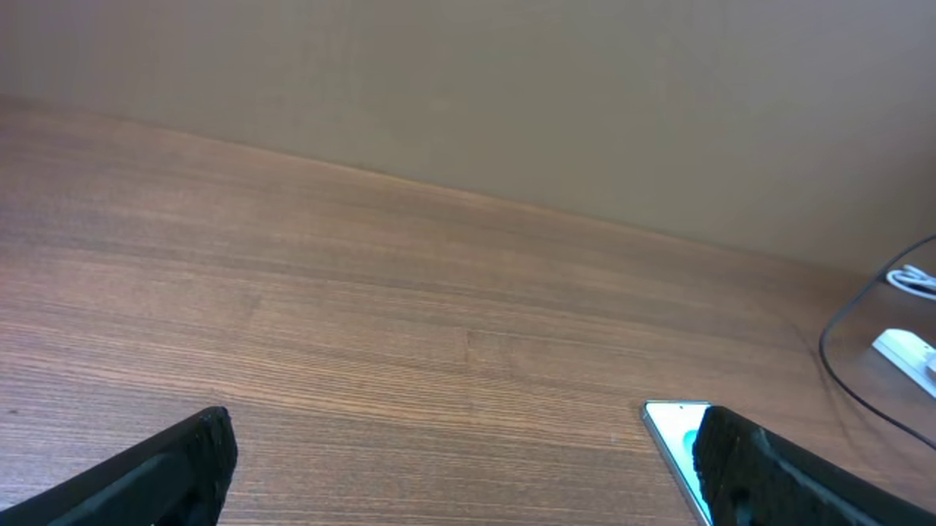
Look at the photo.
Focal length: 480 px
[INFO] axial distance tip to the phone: 8.0 inches
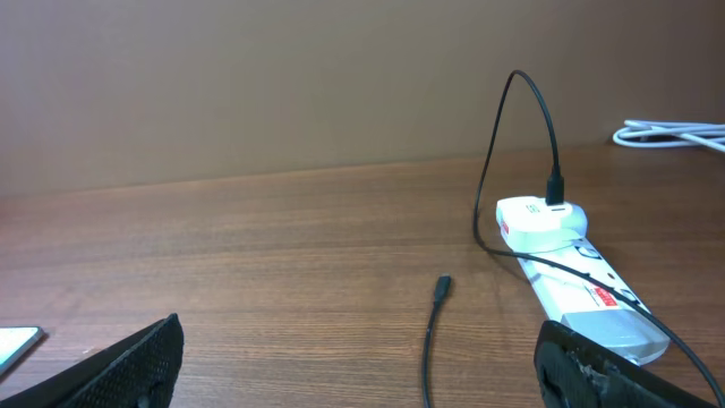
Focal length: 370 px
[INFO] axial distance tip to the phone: 8.0 inches
